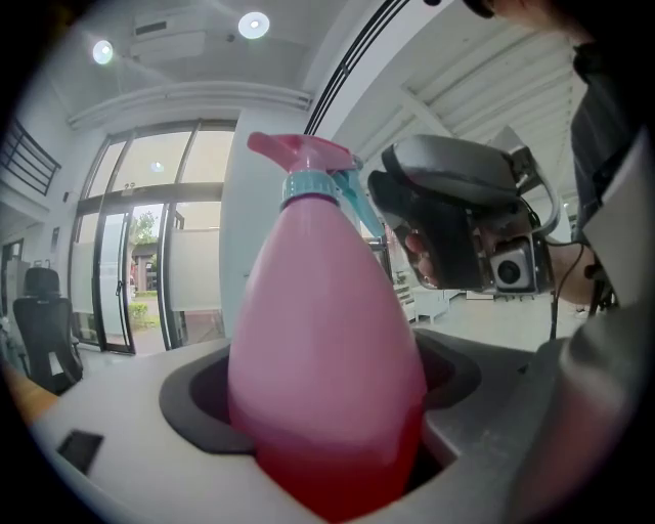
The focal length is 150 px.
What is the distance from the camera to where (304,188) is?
0.243 ft

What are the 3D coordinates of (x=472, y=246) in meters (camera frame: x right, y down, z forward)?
(0.112, -0.011, 0.094)

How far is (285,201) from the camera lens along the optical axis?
7.6 cm

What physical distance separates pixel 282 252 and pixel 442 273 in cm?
11.8

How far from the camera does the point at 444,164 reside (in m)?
0.060

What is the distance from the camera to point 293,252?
5.8cm

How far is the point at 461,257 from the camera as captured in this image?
0.097 meters

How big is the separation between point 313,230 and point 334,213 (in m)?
0.015

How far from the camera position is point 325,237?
6.1 cm

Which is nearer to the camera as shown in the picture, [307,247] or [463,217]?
[307,247]

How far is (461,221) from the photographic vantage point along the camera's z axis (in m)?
0.094

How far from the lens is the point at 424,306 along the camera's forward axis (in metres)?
2.500

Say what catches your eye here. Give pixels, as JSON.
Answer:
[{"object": "teal collar", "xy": [308, 187]}]

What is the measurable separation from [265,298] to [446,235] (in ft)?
0.408

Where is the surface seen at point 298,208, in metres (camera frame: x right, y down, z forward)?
(-0.014, -0.025, 0.069)
